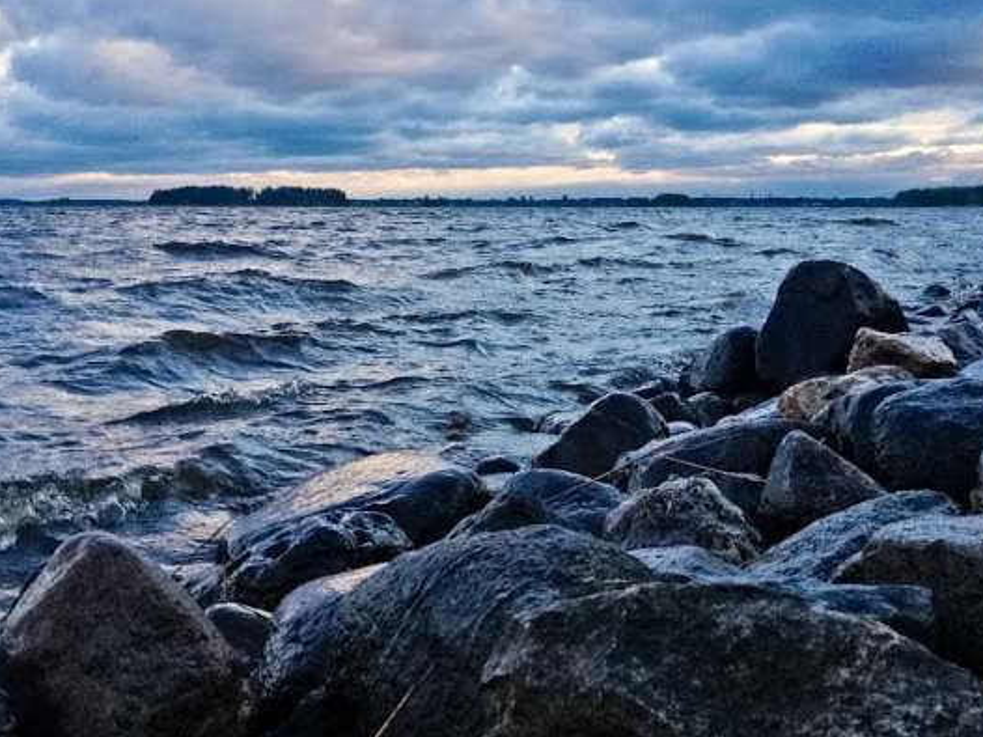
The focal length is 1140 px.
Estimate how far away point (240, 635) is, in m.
4.773
